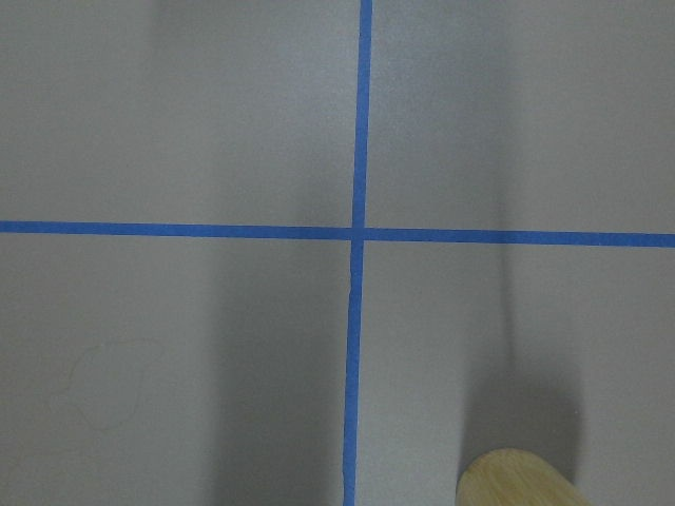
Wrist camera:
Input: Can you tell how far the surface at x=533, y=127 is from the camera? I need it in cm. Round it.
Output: 38 cm.
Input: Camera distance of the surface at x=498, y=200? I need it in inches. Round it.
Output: It's about 15 in away.
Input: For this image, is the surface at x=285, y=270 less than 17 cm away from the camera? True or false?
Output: False
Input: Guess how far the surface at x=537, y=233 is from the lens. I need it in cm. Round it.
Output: Estimated at 37 cm.
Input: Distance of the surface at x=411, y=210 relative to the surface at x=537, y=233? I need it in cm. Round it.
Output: 10 cm
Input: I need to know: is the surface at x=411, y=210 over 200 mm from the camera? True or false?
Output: True
